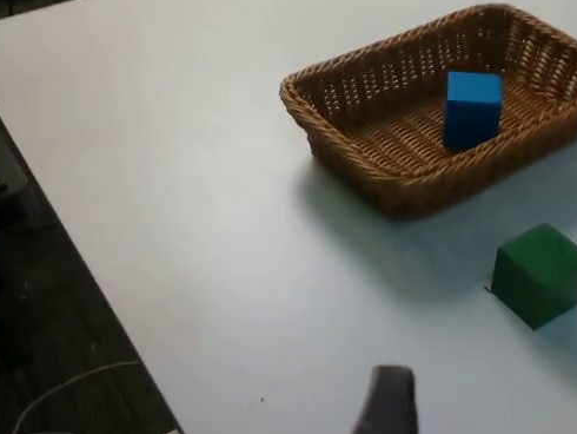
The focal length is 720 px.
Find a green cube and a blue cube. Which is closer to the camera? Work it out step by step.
Green cube: at (542, 269), depth: about 51.8 cm
Blue cube: at (473, 92), depth: about 66.0 cm
Compare the depths: 51.8 < 66.0
Closer to the camera: green cube
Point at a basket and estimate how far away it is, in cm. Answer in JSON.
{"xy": [366, 106], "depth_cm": 72.6}
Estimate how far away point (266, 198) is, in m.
0.647
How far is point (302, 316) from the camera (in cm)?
55.0
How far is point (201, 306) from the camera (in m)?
0.556
